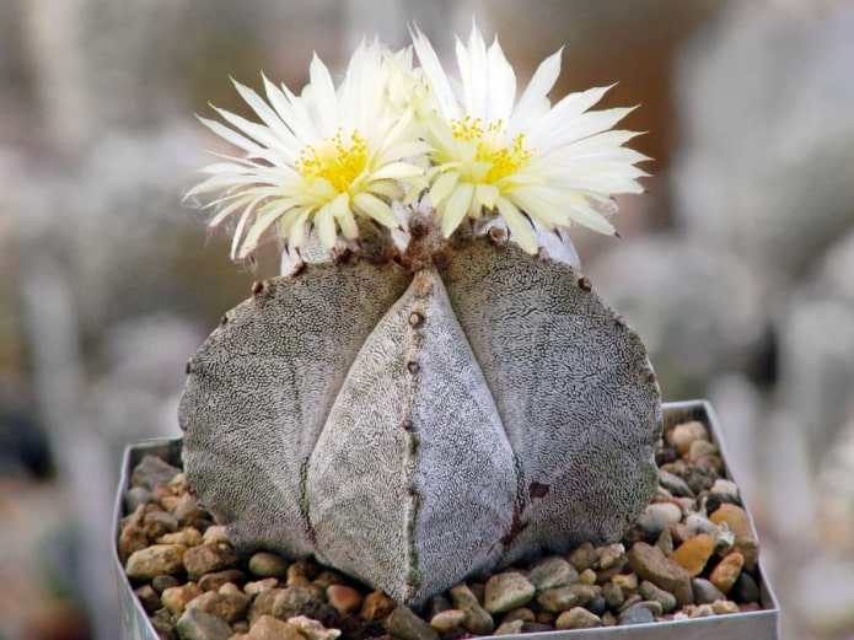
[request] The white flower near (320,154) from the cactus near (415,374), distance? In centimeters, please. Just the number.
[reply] 3.5
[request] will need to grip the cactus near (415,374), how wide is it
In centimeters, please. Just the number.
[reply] 7.6
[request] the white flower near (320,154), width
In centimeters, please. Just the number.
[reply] 3.4
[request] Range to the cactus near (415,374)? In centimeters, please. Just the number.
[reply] 23.6
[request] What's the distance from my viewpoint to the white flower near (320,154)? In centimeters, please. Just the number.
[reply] 24.7
